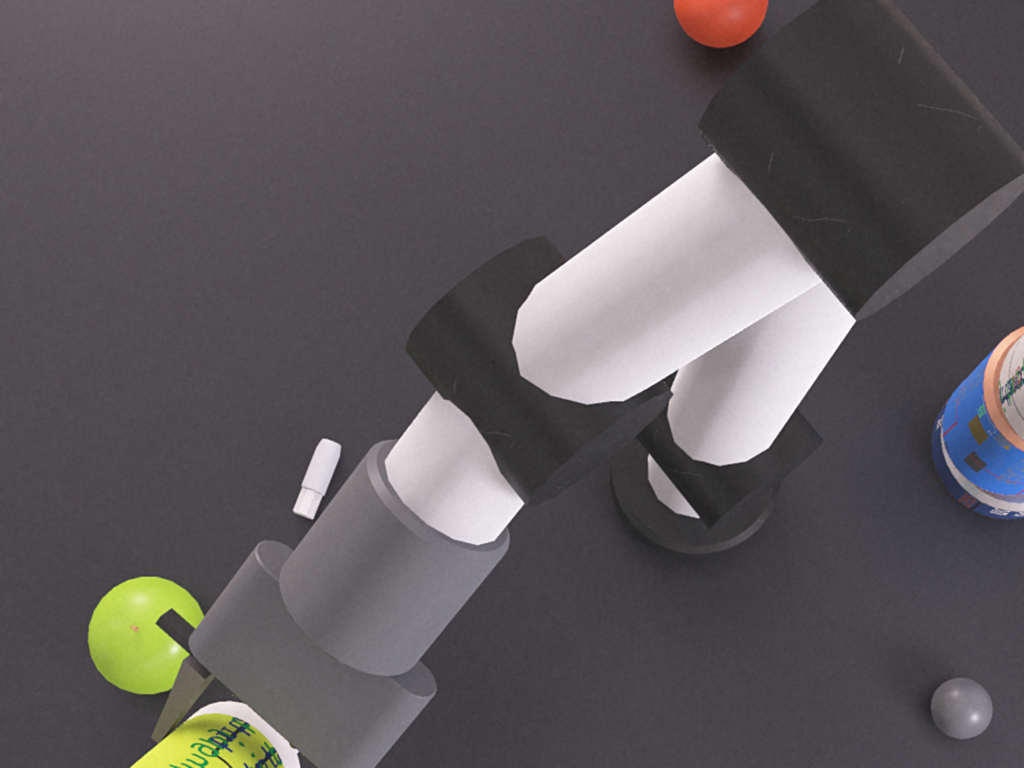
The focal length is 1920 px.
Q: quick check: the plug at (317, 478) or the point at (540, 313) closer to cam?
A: point at (540, 313)
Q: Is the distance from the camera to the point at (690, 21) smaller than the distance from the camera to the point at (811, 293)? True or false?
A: False
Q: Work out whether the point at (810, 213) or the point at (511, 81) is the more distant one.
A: point at (511, 81)
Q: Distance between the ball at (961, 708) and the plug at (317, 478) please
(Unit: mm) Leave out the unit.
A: 386
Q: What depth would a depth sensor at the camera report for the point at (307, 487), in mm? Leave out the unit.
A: 1110
